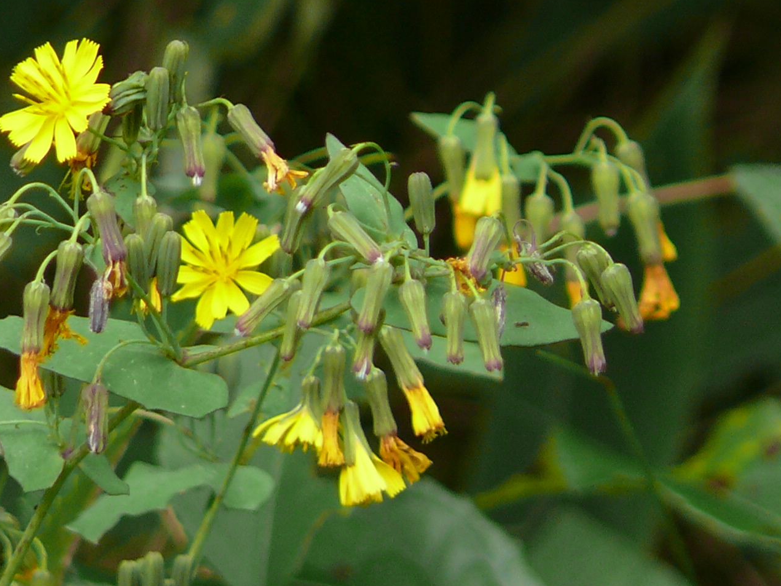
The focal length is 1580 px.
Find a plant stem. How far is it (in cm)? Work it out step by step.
Pixel: (231, 466)
Edges: (191, 567), (279, 350)
Apparent span = sqrt((279 - 191)^2 + (567 - 350)^2) = 234 px
Physical span ≈ 3.2 cm
Depth = focal length * physical span / apparent span = 1580 * 3.2 / 234 = 21.6 cm
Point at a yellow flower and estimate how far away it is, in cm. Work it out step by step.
Pixel: (55, 99)
Edges: (24, 158), (88, 40)
Apparent span = sqrt((88 - 24)^2 + (158 - 40)^2) = 134 px
Physical span ≈ 1.8 cm
Depth = focal length * physical span / apparent span = 1580 * 1.8 / 134 = 21.2 cm
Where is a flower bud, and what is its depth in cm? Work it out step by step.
Pixel: (191, 142)
Edges: (186, 106), (197, 185)
Apparent span = sqrt((197 - 186)^2 + (185 - 106)^2) = 80 px
Physical span ≈ 1.1 cm
Depth = focal length * physical span / apparent span = 1580 * 1.1 / 80 = 21.7 cm
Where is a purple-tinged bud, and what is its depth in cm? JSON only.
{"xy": [590, 334], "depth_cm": 20.8}
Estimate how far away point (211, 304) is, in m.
0.21
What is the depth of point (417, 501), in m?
0.29
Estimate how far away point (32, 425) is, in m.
0.21
